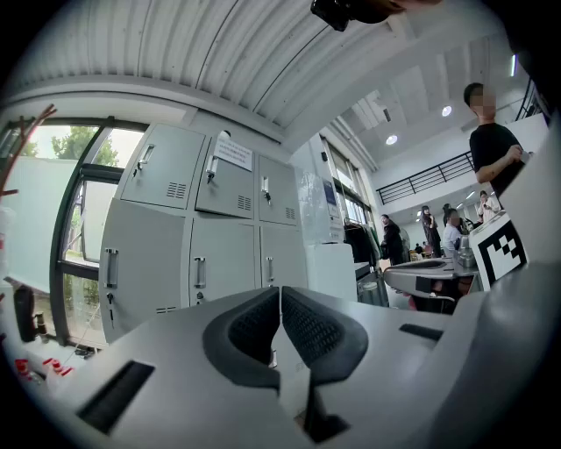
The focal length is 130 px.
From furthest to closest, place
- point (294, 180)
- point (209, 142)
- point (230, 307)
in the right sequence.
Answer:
point (294, 180) → point (209, 142) → point (230, 307)

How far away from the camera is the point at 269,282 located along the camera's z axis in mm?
578

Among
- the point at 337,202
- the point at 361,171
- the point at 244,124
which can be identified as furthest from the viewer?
the point at 361,171

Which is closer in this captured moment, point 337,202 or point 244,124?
point 244,124

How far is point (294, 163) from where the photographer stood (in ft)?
6.139

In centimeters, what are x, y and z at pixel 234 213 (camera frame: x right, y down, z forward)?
(-20.0, -3.9, 56.3)

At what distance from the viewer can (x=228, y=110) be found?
121.9 cm

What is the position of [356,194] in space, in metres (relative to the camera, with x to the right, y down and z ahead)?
(2.538, -0.939, 4.036)

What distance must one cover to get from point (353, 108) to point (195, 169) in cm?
533.7

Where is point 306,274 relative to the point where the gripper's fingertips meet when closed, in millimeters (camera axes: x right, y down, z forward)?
(143, 250, 618)

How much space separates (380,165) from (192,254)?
7.719 m

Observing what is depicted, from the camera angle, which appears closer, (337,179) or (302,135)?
(302,135)

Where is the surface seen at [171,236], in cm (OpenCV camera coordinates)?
(-37.6, 4.9, 38.3)

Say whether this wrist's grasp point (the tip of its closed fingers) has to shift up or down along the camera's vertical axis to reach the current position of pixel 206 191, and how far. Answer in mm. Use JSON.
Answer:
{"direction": "up", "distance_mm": 178}

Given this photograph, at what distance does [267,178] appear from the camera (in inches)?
29.94

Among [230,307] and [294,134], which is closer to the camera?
[230,307]

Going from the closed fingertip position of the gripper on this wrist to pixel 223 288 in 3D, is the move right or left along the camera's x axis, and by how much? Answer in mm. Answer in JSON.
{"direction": "left", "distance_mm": 225}

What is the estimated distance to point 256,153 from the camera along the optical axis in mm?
762

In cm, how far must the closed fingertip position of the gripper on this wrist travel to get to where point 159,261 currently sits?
45.9

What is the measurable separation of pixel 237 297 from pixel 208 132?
0.822m

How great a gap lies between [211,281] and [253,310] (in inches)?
18.11

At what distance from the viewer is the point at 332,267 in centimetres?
81.3

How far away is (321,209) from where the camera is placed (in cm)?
116.9

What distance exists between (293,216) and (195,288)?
0.620 m

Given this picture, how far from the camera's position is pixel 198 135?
55.2cm

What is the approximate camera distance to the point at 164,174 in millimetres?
422

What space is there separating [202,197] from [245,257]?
0.995ft
